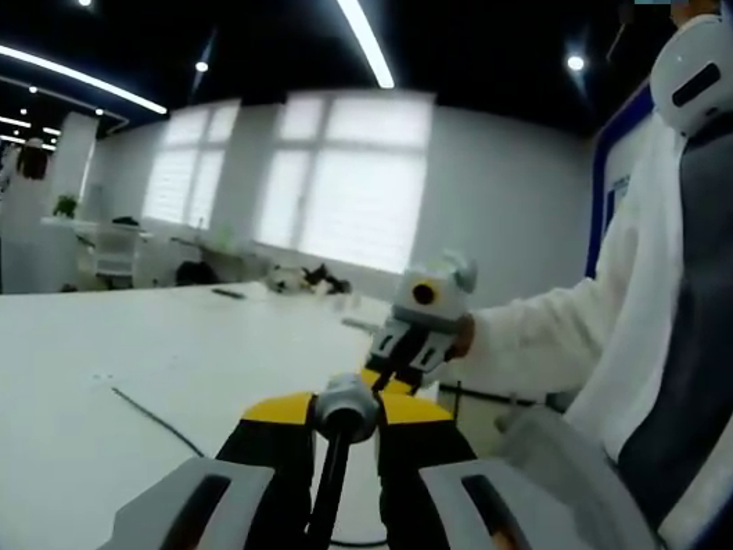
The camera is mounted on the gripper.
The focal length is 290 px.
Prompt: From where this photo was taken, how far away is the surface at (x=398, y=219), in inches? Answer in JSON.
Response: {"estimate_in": 99.6}

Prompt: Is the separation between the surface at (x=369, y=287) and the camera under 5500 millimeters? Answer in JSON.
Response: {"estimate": true}

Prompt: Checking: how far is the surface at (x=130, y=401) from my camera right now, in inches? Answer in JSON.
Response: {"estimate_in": 14.5}

